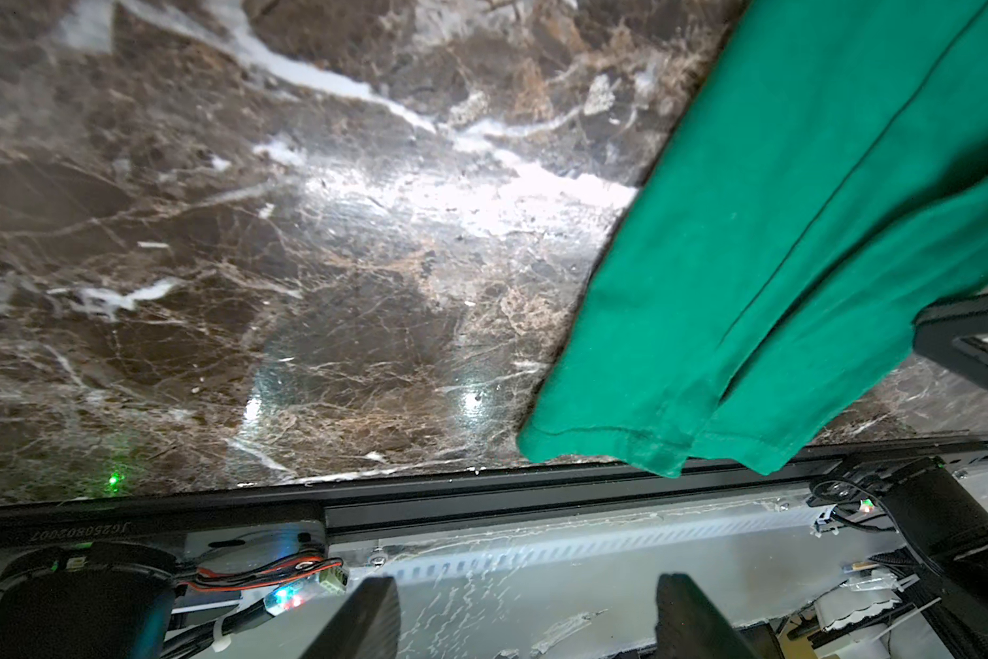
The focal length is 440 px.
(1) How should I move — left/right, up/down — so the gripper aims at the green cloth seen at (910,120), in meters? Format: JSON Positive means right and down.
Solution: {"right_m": 0.140, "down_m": -0.085}
